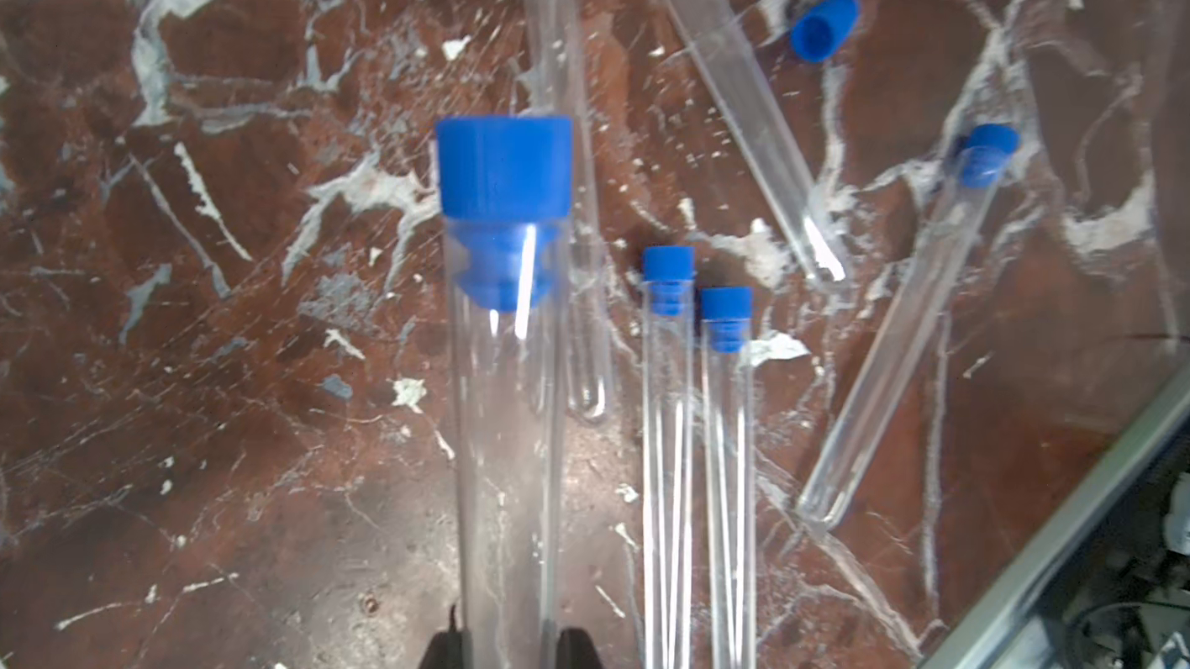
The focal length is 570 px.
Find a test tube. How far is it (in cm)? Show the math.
Location: (936, 260)
Endpoints: (814, 526), (999, 125)
Apparent span = sqrt((999 - 814)**2 + (526 - 125)**2) = 442 px
Actual span ~ 16.0 cm
Depth = focal length * actual span / apparent span = 570 * 16.0 / 442 = 20.6 cm
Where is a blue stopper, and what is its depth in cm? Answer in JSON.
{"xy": [824, 25], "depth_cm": 18.9}
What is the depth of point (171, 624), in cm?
15.3
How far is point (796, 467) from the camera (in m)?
0.213
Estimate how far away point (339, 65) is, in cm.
15.6
